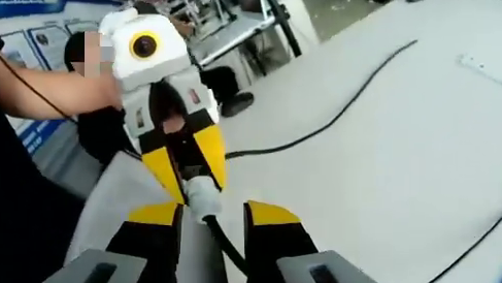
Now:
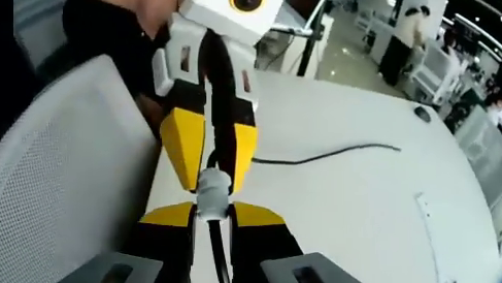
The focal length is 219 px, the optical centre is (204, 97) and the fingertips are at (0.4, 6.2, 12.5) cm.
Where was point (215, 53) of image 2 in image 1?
[165, 94]
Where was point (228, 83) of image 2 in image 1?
[179, 110]
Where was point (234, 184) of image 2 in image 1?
[218, 181]
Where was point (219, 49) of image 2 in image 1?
[166, 89]
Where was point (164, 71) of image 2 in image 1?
[130, 138]
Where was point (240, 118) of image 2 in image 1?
[198, 126]
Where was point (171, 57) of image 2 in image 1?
[130, 125]
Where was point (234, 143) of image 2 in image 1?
[199, 148]
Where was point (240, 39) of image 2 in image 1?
[173, 71]
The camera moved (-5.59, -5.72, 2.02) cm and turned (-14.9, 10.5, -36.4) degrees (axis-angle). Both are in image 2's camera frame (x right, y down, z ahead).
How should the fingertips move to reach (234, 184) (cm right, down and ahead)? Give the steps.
Match in image 1: (218, 181)
Lens distortion: small
Corrected for the turn = (218, 181) rotated by (14.9, -10.5, 36.4) degrees = (147, 105)
Parallax in x = 147 - 234 = -87 px
Pixels from centre = 147 - 204 = -57 px
Depth = (focal length * move right - pixels from centre * move ahead) / parallax = (219 * (-5.59) - (-57) * 2.02) / (-87) = (-1224.21 - (-115.14)) / (-87) = -1109.07 / (-87) = 12.7 cm
Right of the camera: about 1.9 cm
Down from the camera: about 5.3 cm
From the fingertips = (right, down, depth) - fingertips = (1.9, 5.3, 12.7) - (0.4, 6.2, 12.5) = (1.5, -0.9, 0.2) cm
Between the fingers? yes
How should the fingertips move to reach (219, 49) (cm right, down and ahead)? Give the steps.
Match in image 1: (166, 89)
Lens distortion: small
Corrected for the turn = (166, 89) rotated by (14.9, -10.5, 36.4) degrees = (154, -5)
Parallax in x = 154 - 219 = -65 px
Pixels from centre = 154 - 204 = -50 px
Depth = (focal length * move right - pixels from centre * move ahead) / parallax = (219 * (-5.59) - (-50) * 2.02) / (-65) = (-1224.21 - (-101)) / (-65) = -1123.21 / (-65) = 17.3 cm
Right of the camera = (x - centre x) * depth / focal length = (219 - 204) * 17.3 / 219 = 1.2 cm
Down from the camera = (y - centre y) * depth / focal length = (49 - 97) * 17.3 / 219 = -3.8 cm
From the fingertips = (right, down, depth) - fingertips = (1.2, -3.8, 17.3) - (0.4, 6.2, 12.5) = (0.8, -10.0, 4.8) cm
Between the fingers? no
